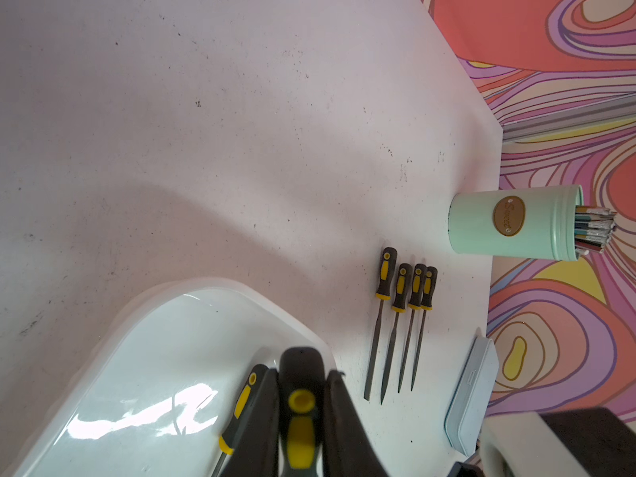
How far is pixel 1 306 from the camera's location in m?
0.125

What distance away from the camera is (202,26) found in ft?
0.622

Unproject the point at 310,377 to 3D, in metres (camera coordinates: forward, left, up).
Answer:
(0.092, 0.003, -0.044)

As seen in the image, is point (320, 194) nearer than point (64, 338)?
No

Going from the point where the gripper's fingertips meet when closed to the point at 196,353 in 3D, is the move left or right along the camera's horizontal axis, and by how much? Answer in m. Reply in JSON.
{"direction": "left", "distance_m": 0.083}

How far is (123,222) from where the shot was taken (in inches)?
6.30

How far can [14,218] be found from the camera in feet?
0.418

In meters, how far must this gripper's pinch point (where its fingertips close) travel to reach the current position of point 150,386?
0.138

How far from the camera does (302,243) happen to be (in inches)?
10.26

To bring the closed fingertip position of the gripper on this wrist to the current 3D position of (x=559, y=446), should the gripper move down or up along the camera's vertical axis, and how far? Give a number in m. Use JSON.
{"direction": "down", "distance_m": 0.027}

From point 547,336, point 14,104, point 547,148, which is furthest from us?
point 547,148

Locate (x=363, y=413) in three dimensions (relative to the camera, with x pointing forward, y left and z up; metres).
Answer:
(0.334, -0.054, -0.200)

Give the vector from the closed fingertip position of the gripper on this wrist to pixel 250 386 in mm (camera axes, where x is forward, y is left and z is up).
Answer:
(111, 47, -59)

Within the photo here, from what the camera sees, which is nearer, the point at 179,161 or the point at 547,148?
the point at 179,161

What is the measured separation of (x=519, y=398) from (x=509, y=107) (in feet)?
2.024

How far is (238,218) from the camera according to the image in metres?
0.213

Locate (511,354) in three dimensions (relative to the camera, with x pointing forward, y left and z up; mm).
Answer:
(649, -442, -250)

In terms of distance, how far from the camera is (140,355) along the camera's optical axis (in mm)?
168

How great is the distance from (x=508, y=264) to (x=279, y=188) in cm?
67.7

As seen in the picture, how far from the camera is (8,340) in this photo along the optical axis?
127 millimetres

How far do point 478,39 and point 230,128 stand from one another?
0.525 meters

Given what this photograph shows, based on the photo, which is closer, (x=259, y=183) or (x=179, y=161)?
(x=179, y=161)

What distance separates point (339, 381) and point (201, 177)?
16.5cm

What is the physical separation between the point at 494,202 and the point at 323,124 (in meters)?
0.323

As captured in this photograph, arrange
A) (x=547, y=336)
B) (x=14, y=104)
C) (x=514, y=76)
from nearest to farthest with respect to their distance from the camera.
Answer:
(x=14, y=104), (x=514, y=76), (x=547, y=336)

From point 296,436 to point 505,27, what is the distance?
640 millimetres

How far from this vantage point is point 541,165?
26.69 inches
